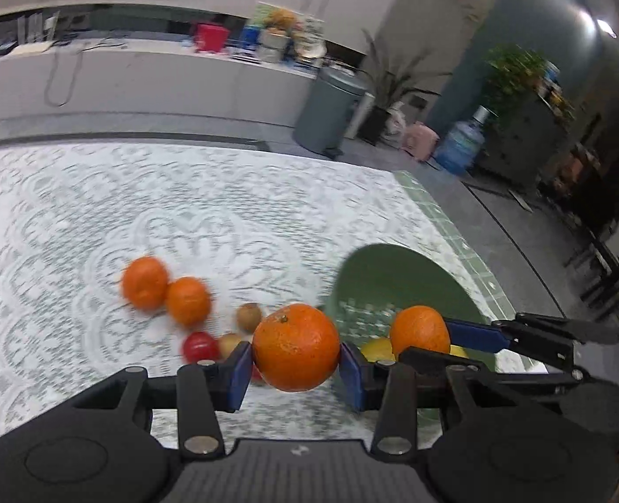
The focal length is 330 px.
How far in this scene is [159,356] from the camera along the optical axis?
247 millimetres

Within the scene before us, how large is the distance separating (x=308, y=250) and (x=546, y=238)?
3030 millimetres

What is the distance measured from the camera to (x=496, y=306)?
0.505m

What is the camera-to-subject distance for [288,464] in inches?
1.92

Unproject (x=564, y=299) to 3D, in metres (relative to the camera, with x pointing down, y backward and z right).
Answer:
(0.301, -1.782, 1.798)

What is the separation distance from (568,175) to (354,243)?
16.856 feet

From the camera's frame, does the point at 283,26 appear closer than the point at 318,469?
No

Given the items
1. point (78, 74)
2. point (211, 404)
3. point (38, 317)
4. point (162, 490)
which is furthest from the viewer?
point (78, 74)

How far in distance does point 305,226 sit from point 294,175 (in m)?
0.122

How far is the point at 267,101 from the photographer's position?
149.6 centimetres

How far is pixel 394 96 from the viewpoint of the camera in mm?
1805

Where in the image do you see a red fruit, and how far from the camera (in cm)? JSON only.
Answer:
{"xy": [199, 346], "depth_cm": 24.6}

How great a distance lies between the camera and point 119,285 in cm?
27.5

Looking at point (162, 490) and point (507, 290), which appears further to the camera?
point (507, 290)

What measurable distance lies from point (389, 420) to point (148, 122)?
4.947 ft

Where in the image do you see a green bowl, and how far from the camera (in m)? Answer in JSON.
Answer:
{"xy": [403, 272], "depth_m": 0.363}

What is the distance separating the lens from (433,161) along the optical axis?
227.8cm

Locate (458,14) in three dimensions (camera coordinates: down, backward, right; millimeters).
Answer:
(-1603, -1606, 1004)

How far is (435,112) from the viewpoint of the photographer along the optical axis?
2.237 metres
